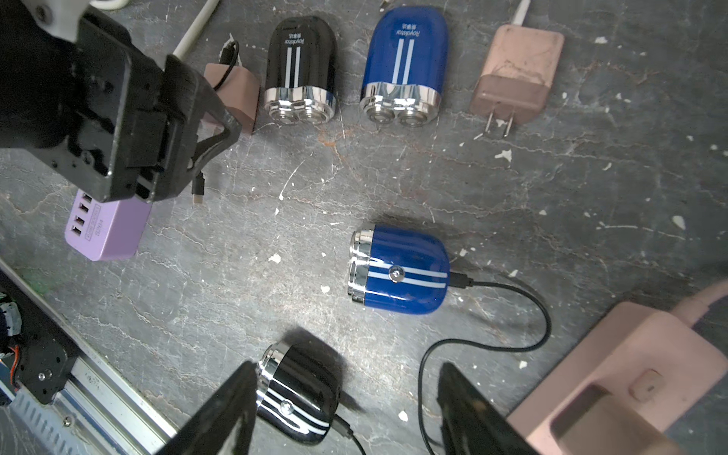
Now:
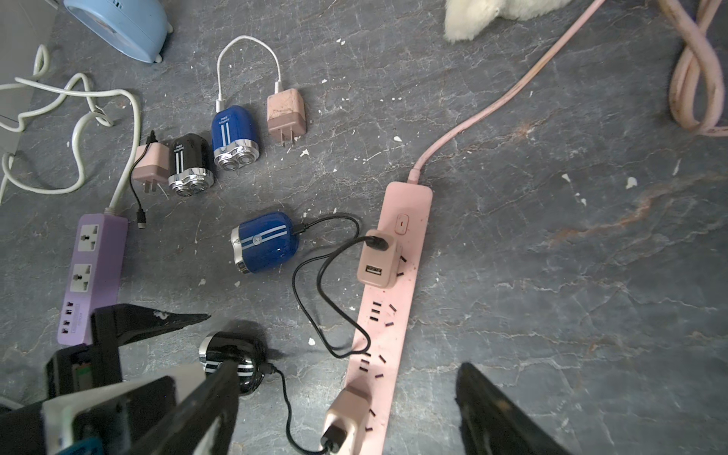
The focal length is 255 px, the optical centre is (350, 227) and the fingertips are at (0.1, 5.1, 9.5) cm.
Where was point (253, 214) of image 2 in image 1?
[381, 206]
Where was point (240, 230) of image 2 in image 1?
[374, 245]
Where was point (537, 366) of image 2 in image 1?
out of view
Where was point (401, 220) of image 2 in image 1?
[653, 382]
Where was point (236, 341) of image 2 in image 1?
[313, 379]
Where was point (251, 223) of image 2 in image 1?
[393, 240]
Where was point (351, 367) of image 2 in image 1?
out of view
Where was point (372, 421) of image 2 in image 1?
out of view
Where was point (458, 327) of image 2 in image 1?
out of view
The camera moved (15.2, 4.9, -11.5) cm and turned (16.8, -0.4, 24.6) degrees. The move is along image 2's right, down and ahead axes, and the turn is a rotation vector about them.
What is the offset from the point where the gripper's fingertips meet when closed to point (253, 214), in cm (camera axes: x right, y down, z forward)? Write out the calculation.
Same point in image 1: (381, 206)
Lens distortion: small
Corrected for the turn = (381, 206) rotated by (-16.8, 0.4, -24.6) degrees = (387, 268)
Parallax in x = 387 - 253 = 134 px
Pixels from centre = 387 - 350 = 37 px
Depth = (focal length * move right - pixels from centre * move ahead) / parallax = (255 * 15.2 - 37 * (-11.5)) / 134 = (3876 - (-425.5)) / 134 = 4301.5 / 134 = 32.1 cm
Right of the camera = (x - centre x) * depth / focal length = (253 - 350) * 32.1 / 255 = -12.2 cm
Down from the camera = (y - centre y) * depth / focal length = (214 - 227) * 32.1 / 255 = -1.6 cm
Offset = (right, down, depth) - fingertips = (-12.2, -1.6, 32.1) - (0.1, 5.1, 9.5) = (-12.3, -6.7, 22.6) cm
Between the fingers? no
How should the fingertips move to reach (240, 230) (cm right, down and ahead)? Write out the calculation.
Same point in image 1: (374, 245)
Lens distortion: small
Corrected for the turn = (374, 245) rotated by (-16.8, 0.4, -24.6) degrees = (399, 308)
Parallax in x = 399 - 240 = 159 px
Pixels from centre = 399 - 350 = 49 px
Depth = (focal length * move right - pixels from centre * move ahead) / parallax = (255 * 15.2 - 49 * (-11.5)) / 159 = (3876 - (-563.5)) / 159 = 4439.5 / 159 = 27.9 cm
Right of the camera = (x - centre x) * depth / focal length = (240 - 350) * 27.9 / 255 = -12.0 cm
Down from the camera = (y - centre y) * depth / focal length = (230 - 227) * 27.9 / 255 = 0.3 cm
Offset = (right, down, depth) - fingertips = (-12.0, 0.3, 27.9) - (0.1, 5.1, 9.5) = (-12.1, -4.8, 18.4) cm
Between the fingers? no
